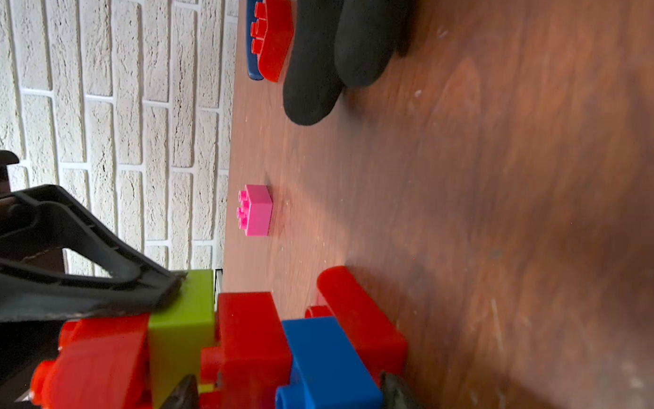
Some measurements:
far object the surface at (415,233) vs the surface at (528,388) ... The surface at (415,233).
3D dist the blue studded plastic brick at pixel (327,405) to the surface at (584,300) ... 55 millimetres.
which farther the surface at (212,206) vs the blue studded plastic brick at pixel (327,405) ... The surface at (212,206).
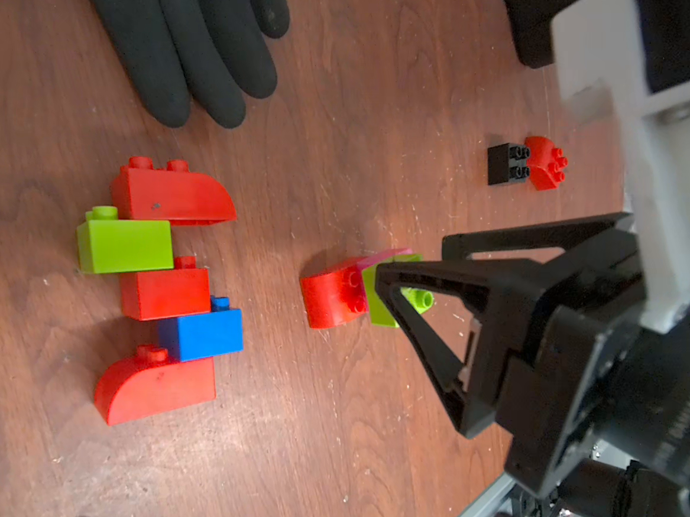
far object the black brick at pixel (505,163) vs the surface at (252,145) ... The black brick at pixel (505,163).
3D dist the red brick at pixel (547,161) to the black brick at pixel (505,163) ... 81 millimetres.
which farther the surface at (106,231) vs the red brick at pixel (547,161) ... The red brick at pixel (547,161).
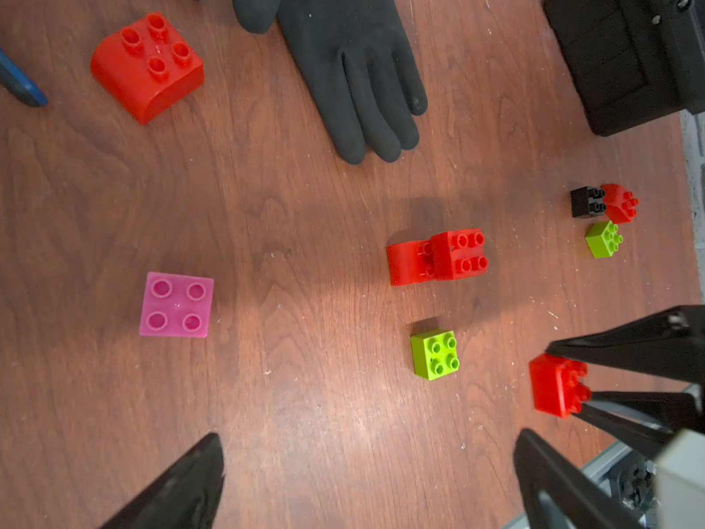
far object the surface at (547,256) vs the pink brick at pixel (176,305) ... The surface at (547,256).
3D dist the surface at (632,59) to the pink brick at pixel (176,305) ... 504 millimetres.
which farther the surface at (347,453) vs the surface at (87,150) ... The surface at (347,453).
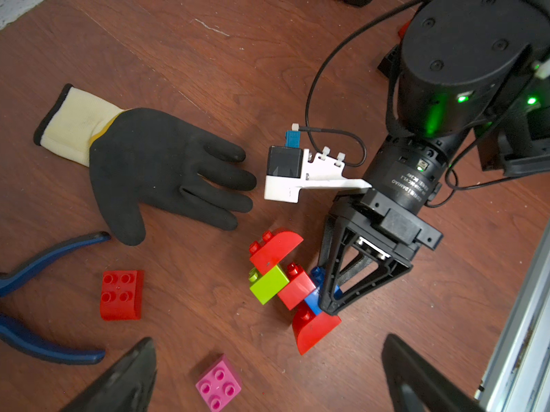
far object the black glove at pixel (161,167) vs the lime green brick at pixel (268,289) ... The black glove.
3D dist the lime green brick at pixel (268,289) to the black glove at pixel (161,167) ... 170 millimetres.
